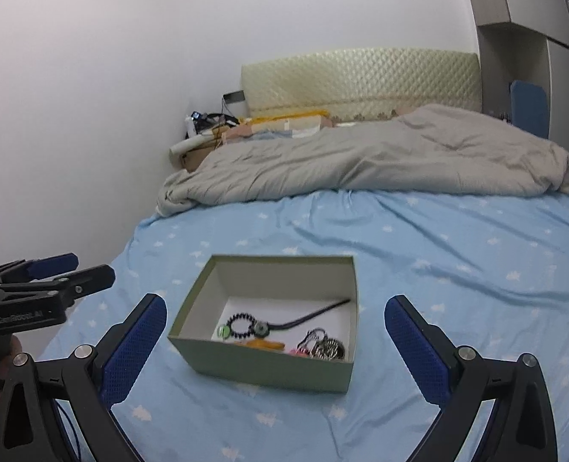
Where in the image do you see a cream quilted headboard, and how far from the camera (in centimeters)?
(360,77), 148.1 centimeters

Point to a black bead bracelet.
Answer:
[243,324]

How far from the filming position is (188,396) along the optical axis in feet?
1.066

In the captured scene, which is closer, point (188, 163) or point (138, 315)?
point (138, 315)

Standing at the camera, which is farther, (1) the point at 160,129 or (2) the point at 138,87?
(1) the point at 160,129

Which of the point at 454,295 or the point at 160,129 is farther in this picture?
the point at 160,129

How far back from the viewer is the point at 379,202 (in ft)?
2.291

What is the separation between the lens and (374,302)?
1.418 ft

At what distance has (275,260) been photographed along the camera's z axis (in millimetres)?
422

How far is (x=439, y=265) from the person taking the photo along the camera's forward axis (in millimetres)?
451

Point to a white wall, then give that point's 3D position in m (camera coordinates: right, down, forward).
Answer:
[62, 107], at (-0.981, -0.542, 0.749)

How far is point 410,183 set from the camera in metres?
0.699

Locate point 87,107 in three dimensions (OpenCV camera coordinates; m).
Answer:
(-0.943, -0.589, 0.892)

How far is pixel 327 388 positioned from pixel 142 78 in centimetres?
173.7

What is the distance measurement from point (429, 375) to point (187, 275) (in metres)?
0.583

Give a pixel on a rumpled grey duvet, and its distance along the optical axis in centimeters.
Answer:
[360, 162], 74.6 centimeters

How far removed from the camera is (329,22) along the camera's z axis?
4.493 feet

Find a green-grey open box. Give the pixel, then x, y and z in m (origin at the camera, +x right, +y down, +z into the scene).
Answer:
(275, 367), at (-0.009, 0.168, 0.292)

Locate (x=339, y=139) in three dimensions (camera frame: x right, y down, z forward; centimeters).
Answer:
(25.2, -40.9, 111.2)

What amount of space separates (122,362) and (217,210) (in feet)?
2.568

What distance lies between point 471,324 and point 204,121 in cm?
195.9

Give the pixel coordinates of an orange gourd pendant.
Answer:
(264, 344)

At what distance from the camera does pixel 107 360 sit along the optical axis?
6.1 centimetres
